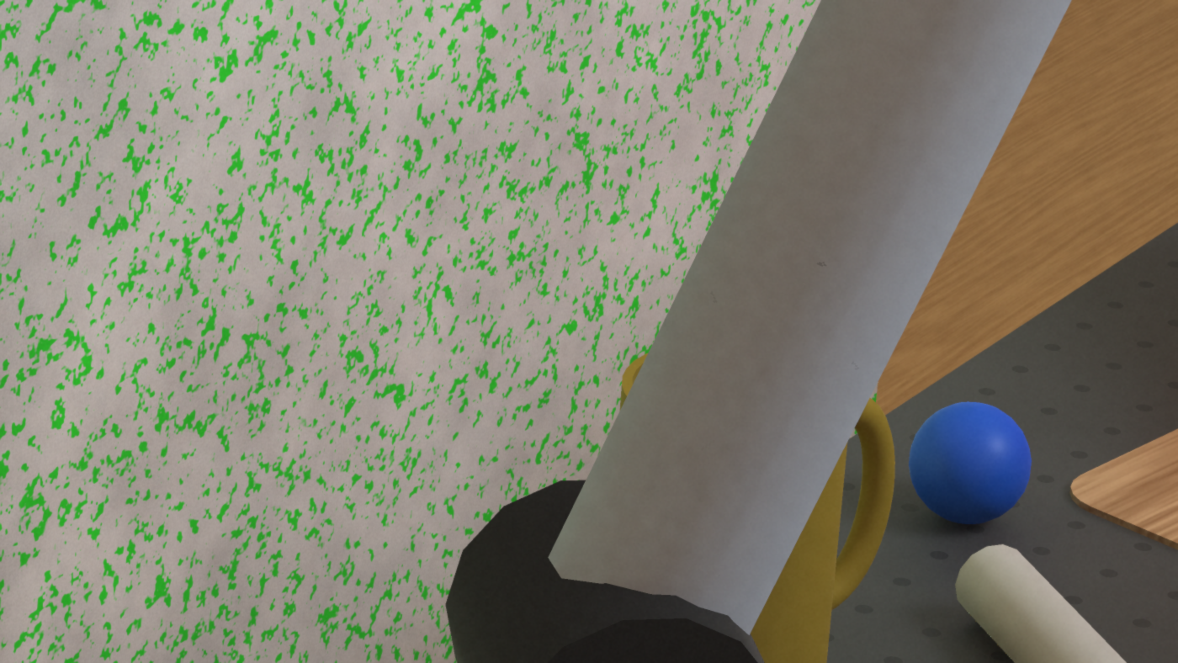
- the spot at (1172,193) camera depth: 3.96 m.
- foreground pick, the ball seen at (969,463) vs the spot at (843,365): The spot at (843,365).
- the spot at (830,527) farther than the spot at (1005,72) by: 0.33 m.
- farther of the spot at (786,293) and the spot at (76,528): The spot at (76,528).
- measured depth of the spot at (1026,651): 1.47 m.
